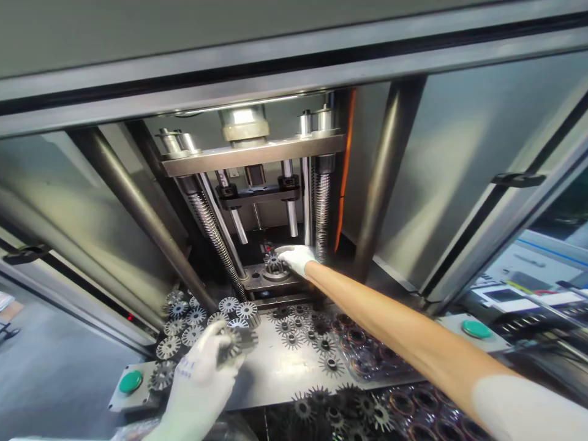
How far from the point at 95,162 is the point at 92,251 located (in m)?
0.302

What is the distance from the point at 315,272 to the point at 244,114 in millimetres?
371

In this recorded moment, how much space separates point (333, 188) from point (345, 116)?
191 mm

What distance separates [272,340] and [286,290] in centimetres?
15.8

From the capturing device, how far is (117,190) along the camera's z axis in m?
0.213

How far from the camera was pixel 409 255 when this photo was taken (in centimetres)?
62.6

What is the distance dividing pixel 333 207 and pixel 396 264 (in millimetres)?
344

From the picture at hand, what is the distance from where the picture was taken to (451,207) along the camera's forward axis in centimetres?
47.1

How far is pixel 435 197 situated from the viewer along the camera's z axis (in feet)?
1.619

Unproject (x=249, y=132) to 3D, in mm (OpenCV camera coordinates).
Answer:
(-64, -167, 266)

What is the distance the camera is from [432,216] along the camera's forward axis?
51.6 cm

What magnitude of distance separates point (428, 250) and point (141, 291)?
0.787 meters

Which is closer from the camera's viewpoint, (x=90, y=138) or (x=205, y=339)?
(x=90, y=138)

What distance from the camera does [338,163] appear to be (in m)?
0.462

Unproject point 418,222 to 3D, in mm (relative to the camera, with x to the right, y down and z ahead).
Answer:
(299, 6, 558)

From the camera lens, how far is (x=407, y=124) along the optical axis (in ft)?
0.897

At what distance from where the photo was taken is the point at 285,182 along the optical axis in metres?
0.359

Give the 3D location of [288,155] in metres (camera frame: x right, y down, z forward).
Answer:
(-0.010, -0.123, 0.276)

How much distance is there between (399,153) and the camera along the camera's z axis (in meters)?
0.301
